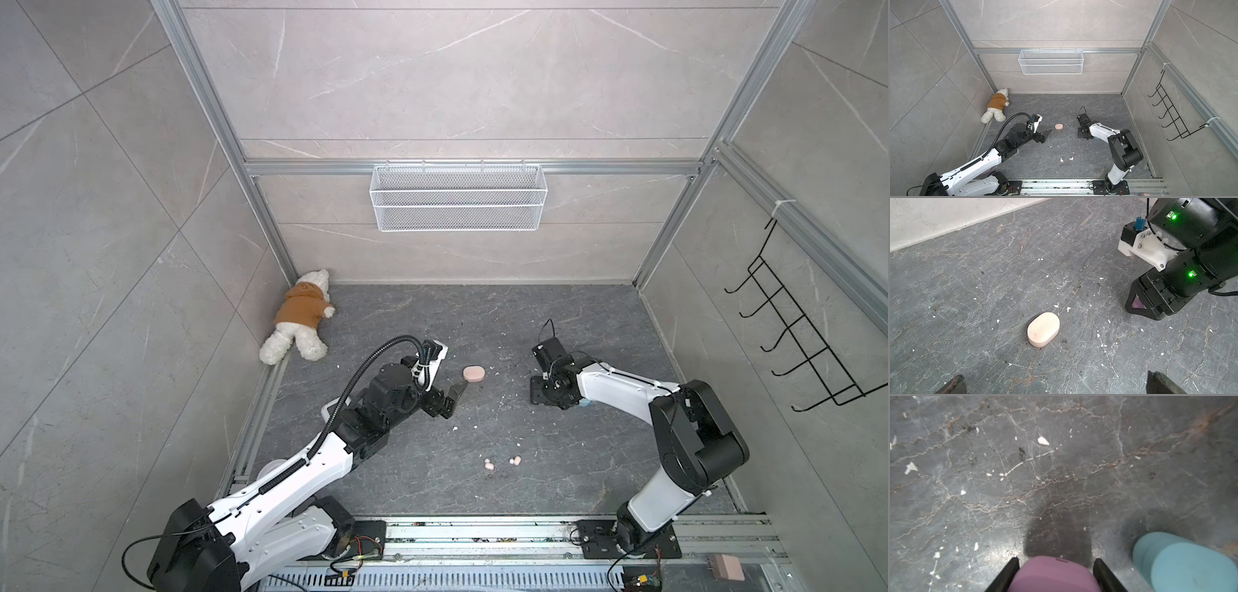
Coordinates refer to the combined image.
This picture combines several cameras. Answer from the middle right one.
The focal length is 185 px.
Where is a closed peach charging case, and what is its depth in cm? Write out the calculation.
Pixel: (1043, 333)
Edge pixels: (1029, 342), (1057, 316)
Apparent size = √((1057 - 1029)² + (342 - 316)²) = 38 px
Actual size ≈ 6.2 cm
Distance = focal length · actual size / apparent size = 185 · 6.2 / 38 = 30.2 cm
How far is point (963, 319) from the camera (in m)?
0.335
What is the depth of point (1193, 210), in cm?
18.6
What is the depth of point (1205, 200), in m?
0.182
